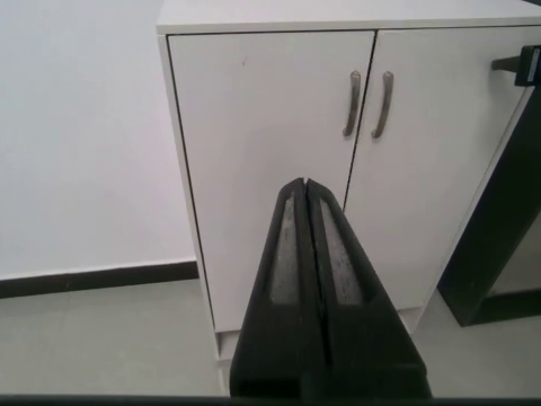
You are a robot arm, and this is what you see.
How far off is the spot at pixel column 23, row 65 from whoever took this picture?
Maybe 0.620 m.

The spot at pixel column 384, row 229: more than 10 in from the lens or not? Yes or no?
yes

